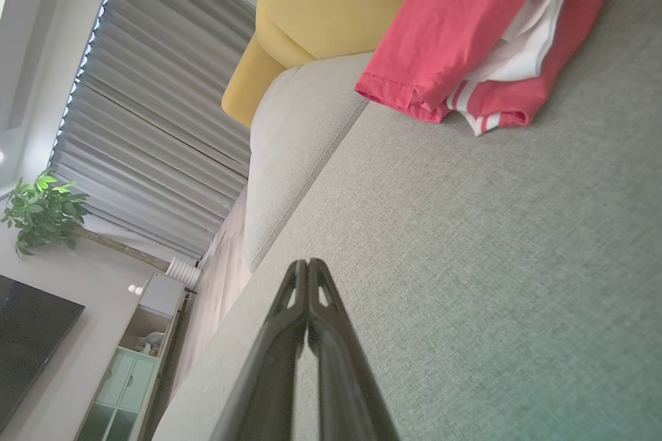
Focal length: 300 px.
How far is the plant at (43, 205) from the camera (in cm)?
301.7
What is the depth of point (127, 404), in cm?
196.3
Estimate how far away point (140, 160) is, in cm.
351.7
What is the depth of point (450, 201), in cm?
17.8
